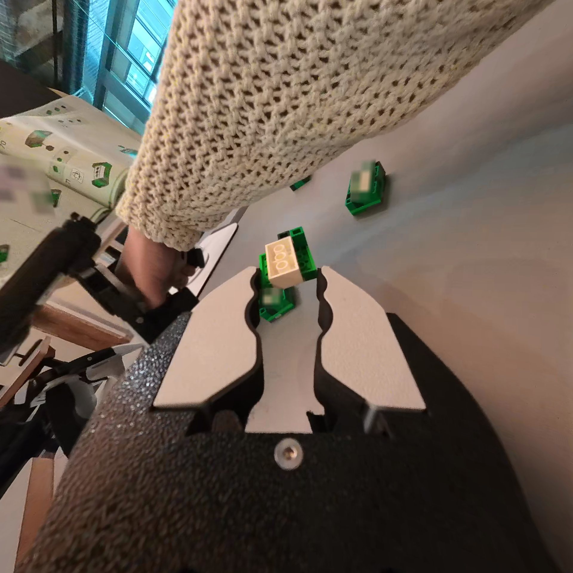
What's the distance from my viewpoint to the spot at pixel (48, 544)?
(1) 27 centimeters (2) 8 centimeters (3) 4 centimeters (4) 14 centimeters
(3) 4 centimeters
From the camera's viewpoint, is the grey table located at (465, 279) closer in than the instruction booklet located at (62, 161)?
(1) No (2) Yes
(2) Yes
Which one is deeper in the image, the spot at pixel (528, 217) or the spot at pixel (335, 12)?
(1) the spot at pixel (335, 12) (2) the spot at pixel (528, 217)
(2) the spot at pixel (528, 217)
